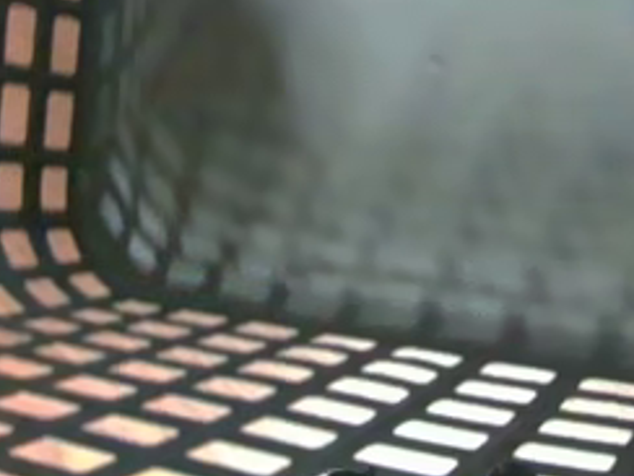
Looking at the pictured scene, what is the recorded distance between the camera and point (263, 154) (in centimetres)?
38.6

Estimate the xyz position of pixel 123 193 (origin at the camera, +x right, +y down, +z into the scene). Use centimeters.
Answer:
(-8.7, -2.0, 40.5)

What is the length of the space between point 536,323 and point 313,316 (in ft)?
0.34

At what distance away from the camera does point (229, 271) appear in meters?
0.39

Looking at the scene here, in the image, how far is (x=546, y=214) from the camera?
1.049ft

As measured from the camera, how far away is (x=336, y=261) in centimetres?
36.8

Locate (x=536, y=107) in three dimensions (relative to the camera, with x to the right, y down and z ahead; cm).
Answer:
(8.7, -5.1, 32.3)

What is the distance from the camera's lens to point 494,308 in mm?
331

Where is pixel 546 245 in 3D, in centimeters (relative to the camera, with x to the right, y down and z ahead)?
(9.0, 0.3, 32.0)

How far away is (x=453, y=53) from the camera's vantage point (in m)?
0.34

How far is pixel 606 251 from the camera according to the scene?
1.009ft

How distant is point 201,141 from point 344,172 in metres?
0.07

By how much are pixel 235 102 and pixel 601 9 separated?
0.17 metres

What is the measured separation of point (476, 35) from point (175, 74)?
147 mm

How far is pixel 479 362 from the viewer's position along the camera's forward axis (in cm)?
33.3

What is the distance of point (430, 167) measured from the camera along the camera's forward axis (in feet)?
1.14

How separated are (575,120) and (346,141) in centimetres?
10.0
